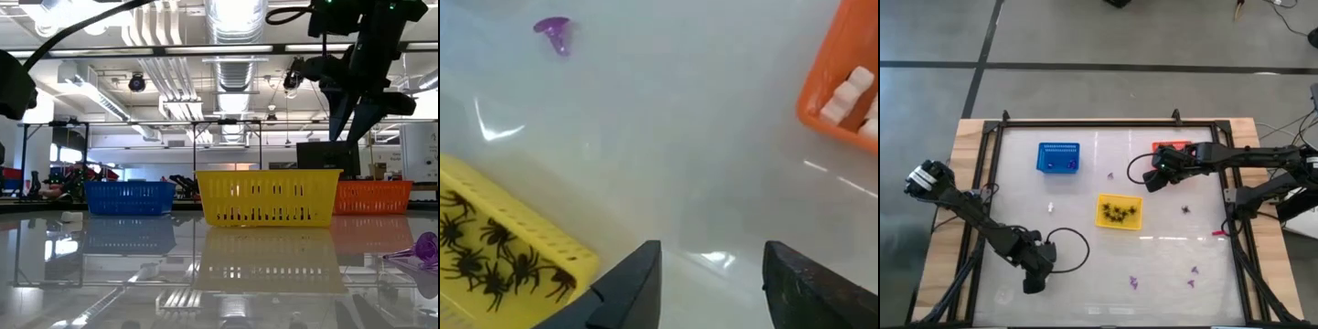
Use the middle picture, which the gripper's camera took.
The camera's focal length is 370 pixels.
To center the black spiders seen at <496, 284> on the tool axis, the gripper moves 13.9 cm left and 8.4 cm down.
Looking down the gripper's axis, the fingertips are behind the black spiders seen at <496, 284> by 11.4 cm.
